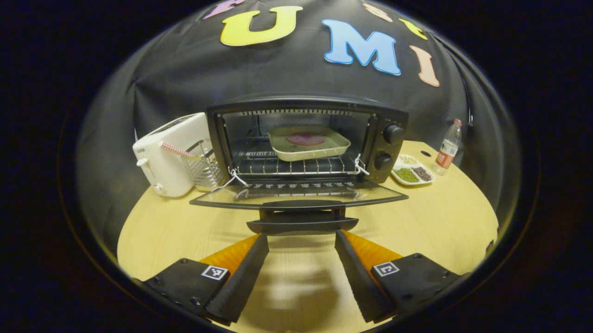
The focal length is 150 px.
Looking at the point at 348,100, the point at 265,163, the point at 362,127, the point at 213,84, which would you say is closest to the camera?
the point at 348,100

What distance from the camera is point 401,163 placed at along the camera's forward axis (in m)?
0.38

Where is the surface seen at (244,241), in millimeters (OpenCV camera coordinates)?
(-48, 76, 117)

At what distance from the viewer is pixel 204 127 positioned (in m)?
0.35

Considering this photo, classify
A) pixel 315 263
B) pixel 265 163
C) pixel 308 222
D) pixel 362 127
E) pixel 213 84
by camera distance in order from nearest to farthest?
pixel 308 222
pixel 315 263
pixel 362 127
pixel 265 163
pixel 213 84

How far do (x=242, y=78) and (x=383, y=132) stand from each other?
1.636 feet

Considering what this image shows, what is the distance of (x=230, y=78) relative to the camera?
40.7 centimetres

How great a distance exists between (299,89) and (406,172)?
18.37 inches

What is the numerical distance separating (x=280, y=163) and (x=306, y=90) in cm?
34.4

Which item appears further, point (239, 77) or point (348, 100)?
point (239, 77)

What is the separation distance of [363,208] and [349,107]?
0.691 feet

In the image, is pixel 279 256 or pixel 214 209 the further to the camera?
pixel 214 209

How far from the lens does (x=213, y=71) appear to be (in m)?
0.37

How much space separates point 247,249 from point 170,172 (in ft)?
0.90

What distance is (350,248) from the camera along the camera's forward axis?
3.93 inches

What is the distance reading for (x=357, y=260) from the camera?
80 millimetres

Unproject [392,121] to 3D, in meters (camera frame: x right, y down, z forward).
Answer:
(0.171, -0.097, 0.211)

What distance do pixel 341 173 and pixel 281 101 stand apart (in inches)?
8.01

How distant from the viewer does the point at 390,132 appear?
0.703 feet

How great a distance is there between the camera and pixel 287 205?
0.14m

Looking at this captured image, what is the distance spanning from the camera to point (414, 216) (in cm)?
22.2

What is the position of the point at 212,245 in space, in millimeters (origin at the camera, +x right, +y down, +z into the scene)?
(-137, 142, 184)

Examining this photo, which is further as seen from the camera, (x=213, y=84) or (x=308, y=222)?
(x=213, y=84)
